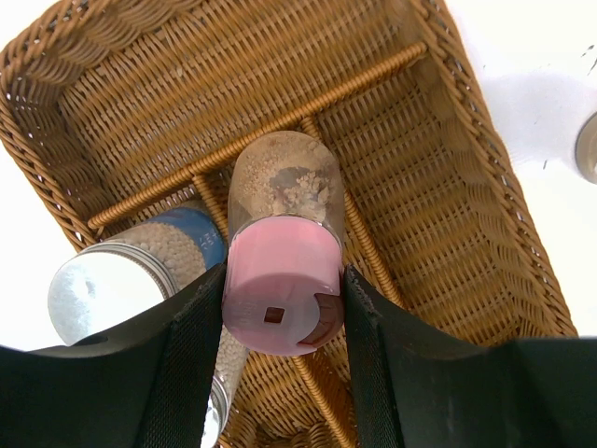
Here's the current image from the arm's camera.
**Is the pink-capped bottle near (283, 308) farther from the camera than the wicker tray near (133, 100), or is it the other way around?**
The wicker tray.

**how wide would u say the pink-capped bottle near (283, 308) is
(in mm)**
Approx. 43 mm.

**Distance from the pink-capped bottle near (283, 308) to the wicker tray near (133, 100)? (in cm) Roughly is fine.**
Approx. 24 cm.

